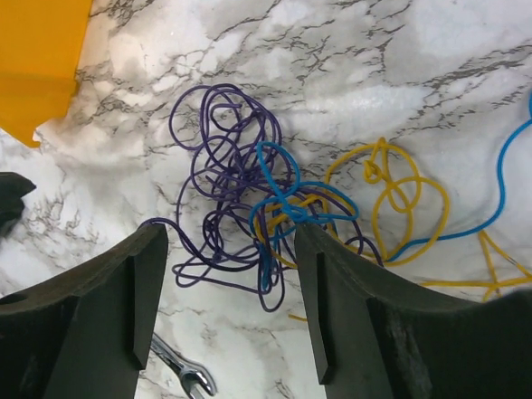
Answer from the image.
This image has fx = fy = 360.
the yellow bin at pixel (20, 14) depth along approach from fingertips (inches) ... 6.0
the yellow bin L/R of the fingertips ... left
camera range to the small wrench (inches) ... 10.1
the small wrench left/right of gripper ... left
